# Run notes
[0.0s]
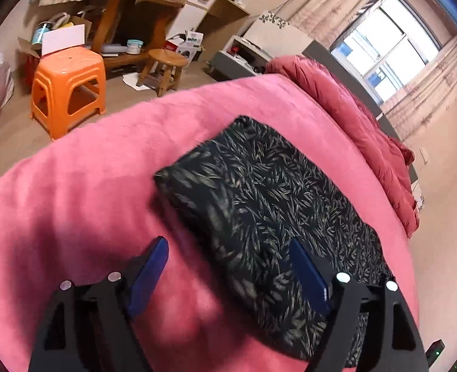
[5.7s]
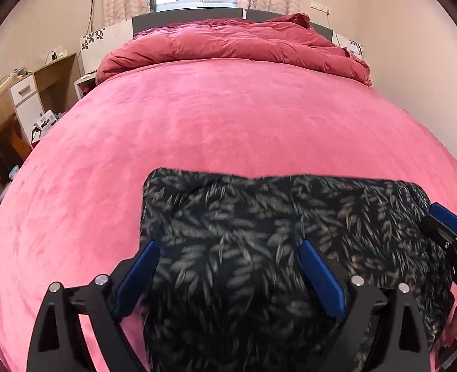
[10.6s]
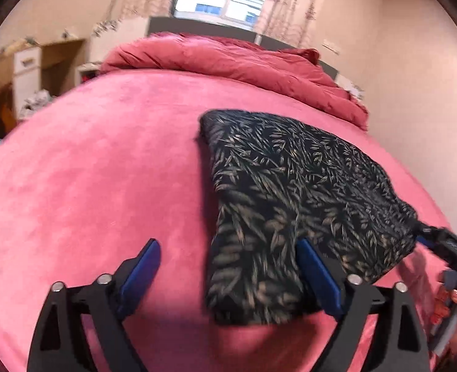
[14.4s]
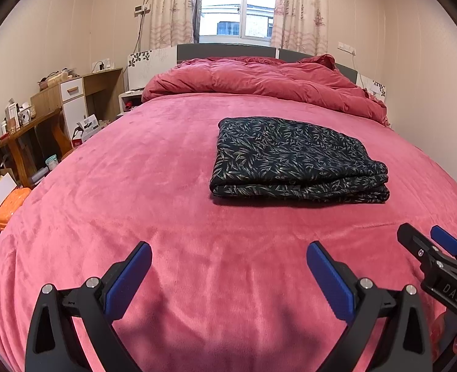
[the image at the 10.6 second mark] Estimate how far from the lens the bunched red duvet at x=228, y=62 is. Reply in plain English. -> It's 766mm away.
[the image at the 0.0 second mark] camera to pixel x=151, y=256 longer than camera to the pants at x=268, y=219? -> No
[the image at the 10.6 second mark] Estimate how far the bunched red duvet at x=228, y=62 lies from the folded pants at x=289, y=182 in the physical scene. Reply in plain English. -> About 856mm, straight-line.
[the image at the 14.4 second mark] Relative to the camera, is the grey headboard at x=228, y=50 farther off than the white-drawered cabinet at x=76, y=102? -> Yes
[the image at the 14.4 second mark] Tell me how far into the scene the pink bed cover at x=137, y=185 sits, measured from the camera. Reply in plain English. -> The camera is 265mm from the pink bed cover at x=137, y=185.
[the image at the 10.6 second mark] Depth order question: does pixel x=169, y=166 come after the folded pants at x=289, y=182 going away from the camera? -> Yes
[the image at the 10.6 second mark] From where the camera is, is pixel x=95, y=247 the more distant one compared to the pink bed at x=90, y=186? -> No
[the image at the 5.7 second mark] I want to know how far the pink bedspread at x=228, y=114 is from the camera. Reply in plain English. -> It's 306mm away.
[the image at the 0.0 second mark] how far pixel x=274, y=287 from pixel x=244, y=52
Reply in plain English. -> About 1727mm, straight-line.
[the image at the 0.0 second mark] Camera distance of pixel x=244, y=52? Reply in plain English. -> Approximately 1323mm.
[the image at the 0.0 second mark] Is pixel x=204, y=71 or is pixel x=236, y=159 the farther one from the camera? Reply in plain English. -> Pixel x=204, y=71 is farther.
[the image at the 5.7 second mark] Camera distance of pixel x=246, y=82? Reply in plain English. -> Its depth is about 458mm.
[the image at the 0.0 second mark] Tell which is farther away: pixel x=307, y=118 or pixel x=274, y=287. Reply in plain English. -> The more distant is pixel x=307, y=118.
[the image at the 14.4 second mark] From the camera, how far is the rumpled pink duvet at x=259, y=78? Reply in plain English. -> Depth: 960mm.
